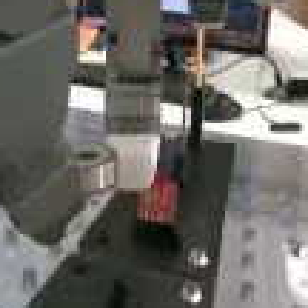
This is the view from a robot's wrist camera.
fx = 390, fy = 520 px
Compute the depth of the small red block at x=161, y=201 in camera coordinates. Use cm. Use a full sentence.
From the lens, the small red block at x=161, y=201 is about 20.2 centimeters away.
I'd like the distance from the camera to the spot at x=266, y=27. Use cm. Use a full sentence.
The camera sees the spot at x=266, y=27 at a depth of 93.1 centimeters.
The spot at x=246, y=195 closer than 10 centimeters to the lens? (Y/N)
N
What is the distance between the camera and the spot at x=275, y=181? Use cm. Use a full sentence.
The spot at x=275, y=181 is at a depth of 30.6 centimeters.
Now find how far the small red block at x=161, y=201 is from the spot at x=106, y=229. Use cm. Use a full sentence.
A string stretched from the spot at x=106, y=229 to the small red block at x=161, y=201 would measure 3.0 centimeters.
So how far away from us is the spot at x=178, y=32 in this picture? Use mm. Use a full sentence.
The spot at x=178, y=32 appears at a camera distance of 1009 millimeters.
